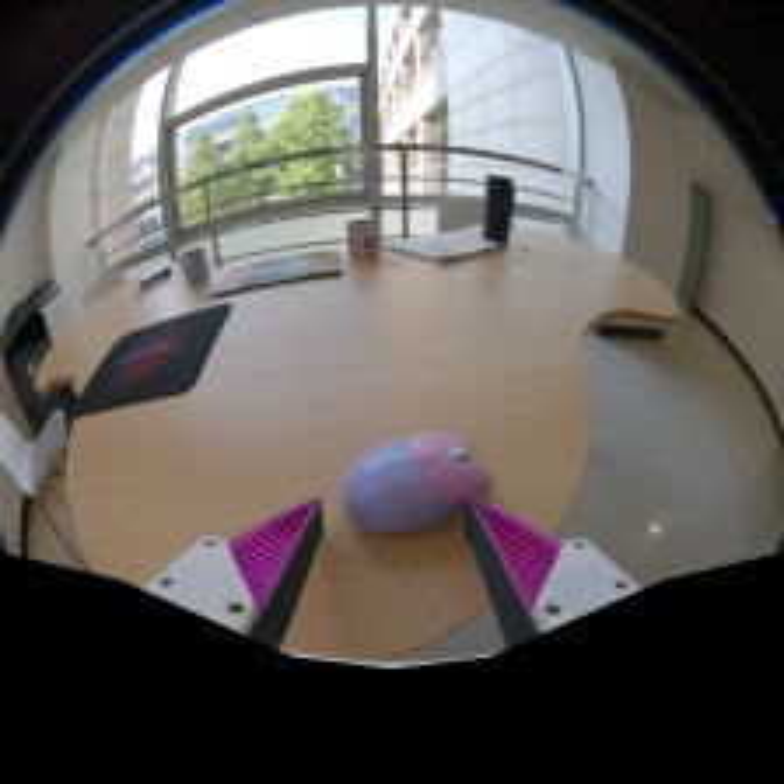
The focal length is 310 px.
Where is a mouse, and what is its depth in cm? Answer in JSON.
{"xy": [411, 484], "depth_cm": 17.3}
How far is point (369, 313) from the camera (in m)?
0.422
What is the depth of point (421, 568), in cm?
16.5
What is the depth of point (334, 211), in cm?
171.5
